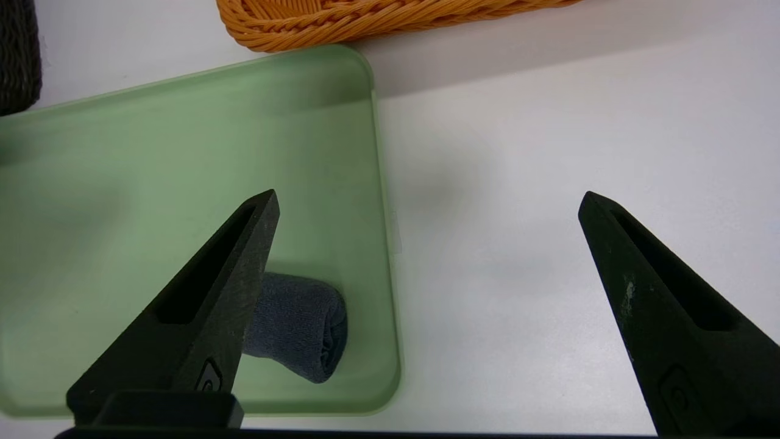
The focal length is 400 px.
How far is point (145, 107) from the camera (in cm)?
33.8
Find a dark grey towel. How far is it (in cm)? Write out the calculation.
Pixel: (296, 331)
Opposite edges: (287, 367), (313, 279)
Span in the image = sqrt((313 - 287)^2 + (367 - 279)^2) = 92 px
Actual span ≈ 5.8 cm
Depth = focal length * actual span / span in the image = 400 * 5.8 / 92 = 25.2 cm
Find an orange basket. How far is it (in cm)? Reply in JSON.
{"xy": [272, 25], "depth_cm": 22.2}
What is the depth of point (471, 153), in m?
0.279
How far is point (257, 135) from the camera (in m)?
0.314
